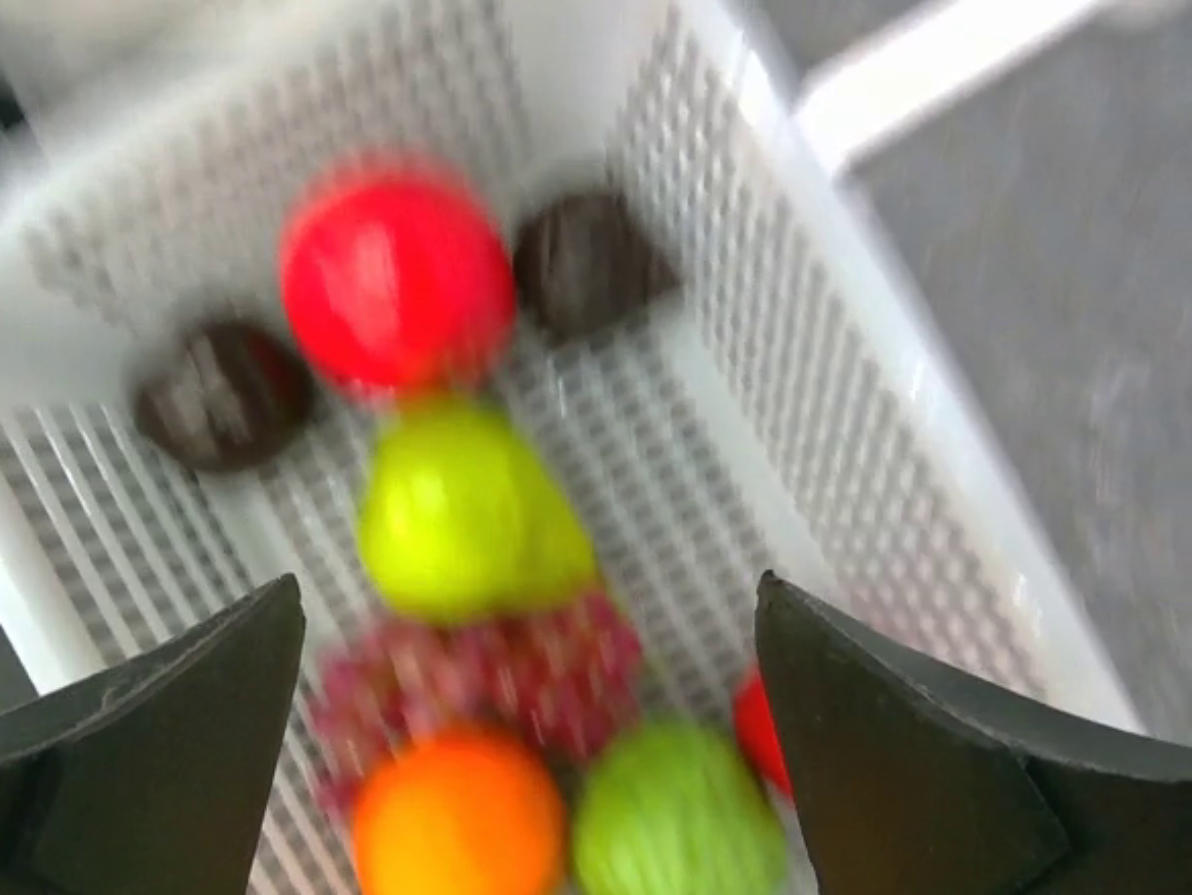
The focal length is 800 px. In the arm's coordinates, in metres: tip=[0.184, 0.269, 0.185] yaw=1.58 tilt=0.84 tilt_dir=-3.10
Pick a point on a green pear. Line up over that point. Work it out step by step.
Green pear: pixel (470, 533)
Going straight down, the gripper lands at: (545, 542)
Offset right in the picture ≈ -0.023 m
Offset up in the picture ≈ 0.005 m
Picture right, in the arm's axes = (cos(yaw), sin(yaw)) = (cos(1.58), sin(1.58)) = (-0.009, 1.000)
Picture up, in the arm's axes = (-sin(yaw), cos(yaw)) = (-1.000, -0.009)
Move = offset right * picture right + offset up * picture up = -0.023 * (-0.009, 1.000) + 0.005 * (-1.000, -0.009) = (-0.005, -0.023) m
Goal = tip + move = (0.184, 0.269) + (-0.005, -0.023) = (0.179, 0.246) m
Length of the move = sqrt((-0.005)^2 + (-0.023)^2) = 0.024 m
Already lined up (within 0.02 m)? 0.024 >= 0.02, so no
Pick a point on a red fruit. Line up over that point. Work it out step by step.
Red fruit: pixel (393, 263)
Going straight down, the gripper lands at: (545, 542)
Offset right in the picture ≈ -0.044 m
Offset up in the picture ≈ 0.087 m
Picture right, in the arm's axes = (cos(yaw), sin(yaw)) = (cos(1.58), sin(1.58)) = (-0.009, 1.000)
Picture up, in the arm's axes = (-sin(yaw), cos(yaw)) = (-1.000, -0.009)
Move = offset right * picture right + offset up * picture up = -0.044 * (-0.009, 1.000) + 0.087 * (-1.000, -0.009) = (-0.087, -0.045) m
Goal = tip + move = (0.184, 0.269) + (-0.087, -0.045) = (0.097, 0.224) m
Length of the move = sqrt((-0.087)^2 + (-0.045)^2) = 0.098 m
Already lined up (within 0.02 m)? 0.098 >= 0.02, so no
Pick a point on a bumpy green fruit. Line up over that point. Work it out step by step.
Bumpy green fruit: pixel (678, 843)
Going straight down, the gripper lands at: (545, 542)
Offset right in the picture ≈ 0.041 m
Offset up in the picture ≈ -0.090 m
Picture right, in the arm's axes = (cos(yaw), sin(yaw)) = (cos(1.58), sin(1.58)) = (-0.009, 1.000)
Picture up, in the arm's axes = (-sin(yaw), cos(yaw)) = (-1.000, -0.009)
Move = offset right * picture right + offset up * picture up = 0.041 * (-0.009, 1.000) + (-0.090) * (-1.000, -0.009) = (0.090, 0.042) m
Goal = tip + move = (0.184, 0.269) + (0.090, 0.042) = (0.274, 0.311) m
Length of the move = sqrt(0.090^2 + 0.042^2) = 0.099 m
Already lined up (within 0.02 m)? 0.099 >= 0.02, so no
